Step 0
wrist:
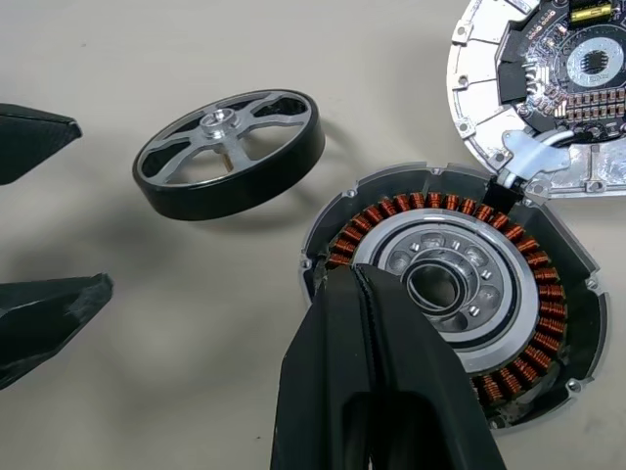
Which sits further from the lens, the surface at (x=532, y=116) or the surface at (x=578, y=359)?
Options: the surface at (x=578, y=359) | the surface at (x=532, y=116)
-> the surface at (x=532, y=116)
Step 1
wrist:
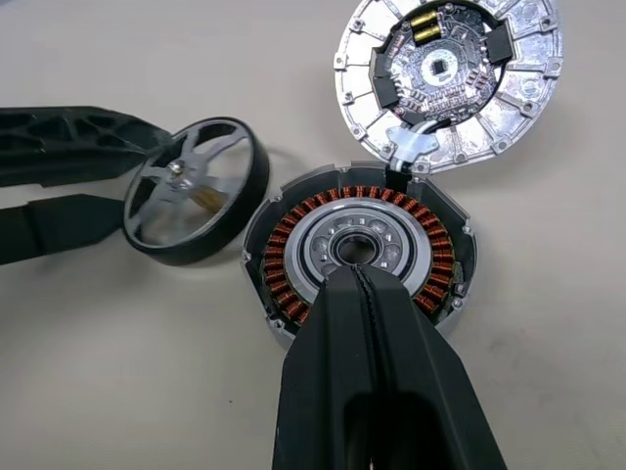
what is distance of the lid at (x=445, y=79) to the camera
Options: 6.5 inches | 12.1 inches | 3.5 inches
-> 6.5 inches
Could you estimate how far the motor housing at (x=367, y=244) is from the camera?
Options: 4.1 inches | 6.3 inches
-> 6.3 inches
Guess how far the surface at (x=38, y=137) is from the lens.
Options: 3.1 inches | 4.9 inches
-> 4.9 inches
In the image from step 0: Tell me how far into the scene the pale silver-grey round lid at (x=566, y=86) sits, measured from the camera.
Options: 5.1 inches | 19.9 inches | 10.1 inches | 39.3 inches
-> 5.1 inches
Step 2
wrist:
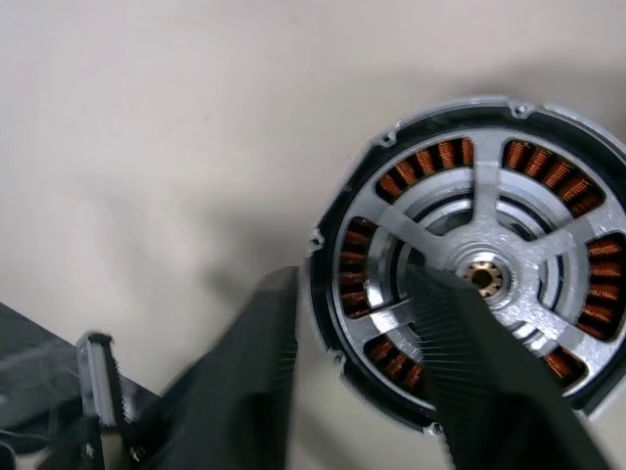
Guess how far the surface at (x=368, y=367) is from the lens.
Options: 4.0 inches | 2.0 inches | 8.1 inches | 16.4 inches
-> 4.0 inches
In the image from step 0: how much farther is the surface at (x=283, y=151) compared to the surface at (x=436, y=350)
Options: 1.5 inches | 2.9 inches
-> 2.9 inches
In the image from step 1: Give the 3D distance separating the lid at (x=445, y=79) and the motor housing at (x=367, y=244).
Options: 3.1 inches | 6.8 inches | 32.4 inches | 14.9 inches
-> 3.1 inches
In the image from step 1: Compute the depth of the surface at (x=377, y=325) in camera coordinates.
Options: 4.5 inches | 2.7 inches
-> 2.7 inches
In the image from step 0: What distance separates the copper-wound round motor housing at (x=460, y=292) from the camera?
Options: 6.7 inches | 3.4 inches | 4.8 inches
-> 4.8 inches
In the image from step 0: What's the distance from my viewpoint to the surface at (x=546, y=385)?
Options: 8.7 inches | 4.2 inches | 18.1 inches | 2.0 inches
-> 4.2 inches
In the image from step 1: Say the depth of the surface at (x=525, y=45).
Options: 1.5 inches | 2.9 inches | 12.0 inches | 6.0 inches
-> 6.0 inches
